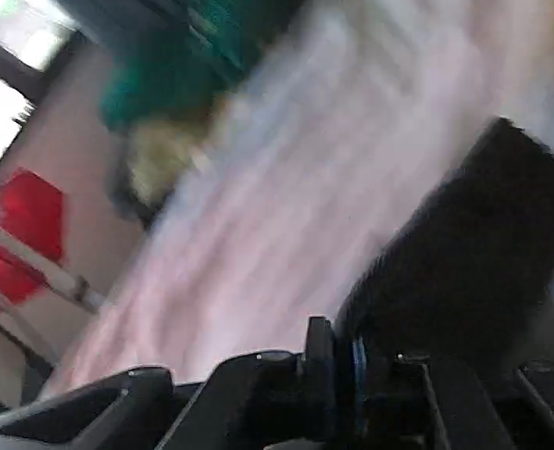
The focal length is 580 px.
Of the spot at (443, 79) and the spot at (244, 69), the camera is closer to the spot at (443, 79).
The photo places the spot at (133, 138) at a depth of 1.64 metres.
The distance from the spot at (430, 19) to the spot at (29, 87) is 1.68 metres.
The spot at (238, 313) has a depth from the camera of 0.51 metres.
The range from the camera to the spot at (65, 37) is 1.82 metres.
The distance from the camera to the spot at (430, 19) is 0.52 metres.
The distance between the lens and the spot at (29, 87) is 1.85 metres.
